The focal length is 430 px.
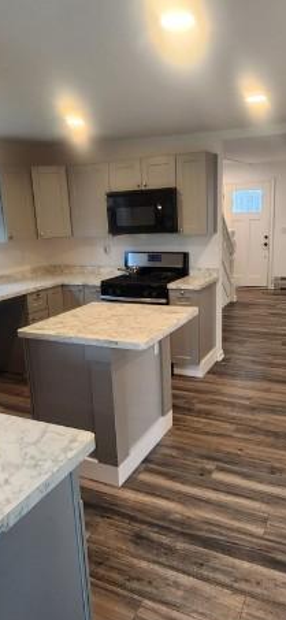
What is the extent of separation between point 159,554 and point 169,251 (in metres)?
3.31

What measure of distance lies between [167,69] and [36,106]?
122cm

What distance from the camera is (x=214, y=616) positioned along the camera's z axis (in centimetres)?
177

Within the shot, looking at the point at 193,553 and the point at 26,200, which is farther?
the point at 26,200

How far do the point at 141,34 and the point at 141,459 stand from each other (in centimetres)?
241

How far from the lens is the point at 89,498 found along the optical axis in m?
2.55

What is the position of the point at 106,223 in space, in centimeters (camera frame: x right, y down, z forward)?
(-42, -96, 493)

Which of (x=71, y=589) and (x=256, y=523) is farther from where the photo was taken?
(x=256, y=523)

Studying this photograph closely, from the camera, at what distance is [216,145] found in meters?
4.41

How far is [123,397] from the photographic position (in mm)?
2620

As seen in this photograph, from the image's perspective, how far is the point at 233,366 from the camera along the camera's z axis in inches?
183

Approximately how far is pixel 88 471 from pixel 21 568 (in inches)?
64.3

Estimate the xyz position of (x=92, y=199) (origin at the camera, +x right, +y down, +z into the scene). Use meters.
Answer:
(-0.57, -1.24, 4.93)

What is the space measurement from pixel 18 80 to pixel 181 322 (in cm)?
169

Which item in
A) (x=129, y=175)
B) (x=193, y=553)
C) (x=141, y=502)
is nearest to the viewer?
(x=193, y=553)

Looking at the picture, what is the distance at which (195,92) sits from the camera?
9.43ft

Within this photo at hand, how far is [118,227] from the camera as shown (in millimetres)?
4755

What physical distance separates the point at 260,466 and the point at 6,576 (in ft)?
6.87

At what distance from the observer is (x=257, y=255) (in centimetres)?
837

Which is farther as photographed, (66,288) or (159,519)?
(66,288)

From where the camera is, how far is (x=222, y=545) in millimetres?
2155

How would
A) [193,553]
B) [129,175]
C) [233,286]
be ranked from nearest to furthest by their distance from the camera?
[193,553], [129,175], [233,286]

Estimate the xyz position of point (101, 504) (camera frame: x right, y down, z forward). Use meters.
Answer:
(-0.24, 1.15, 2.49)
